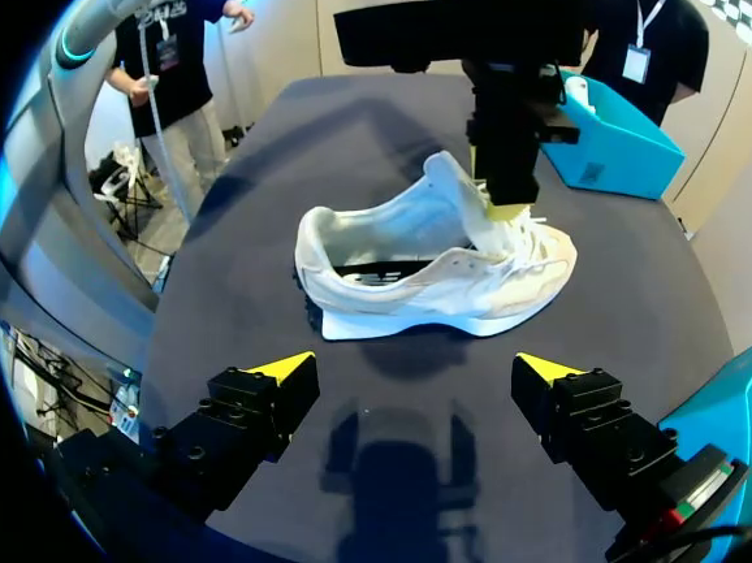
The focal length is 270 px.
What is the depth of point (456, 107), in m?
0.574
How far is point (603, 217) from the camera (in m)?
0.385
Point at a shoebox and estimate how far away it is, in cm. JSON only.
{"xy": [625, 156], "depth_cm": 35.8}
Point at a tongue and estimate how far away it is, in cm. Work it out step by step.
Position in the image: (452, 182)
Endpoints: (430, 156), (505, 255)
Size in pixels = sqrt((505 - 430)^2 + (255 - 156)^2) = 124 px
Real size: about 10.0 cm
Depth = focal length * real size / size in pixels = 270 * 10.0 / 124 = 21.8 cm
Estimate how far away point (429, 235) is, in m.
0.265
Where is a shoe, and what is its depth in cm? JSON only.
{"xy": [506, 277], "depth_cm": 22.3}
